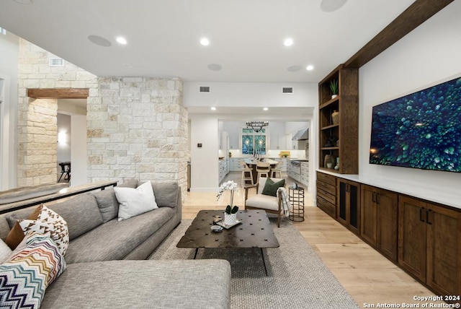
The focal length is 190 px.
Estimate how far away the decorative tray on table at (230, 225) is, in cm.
227.0
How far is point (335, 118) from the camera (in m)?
3.71
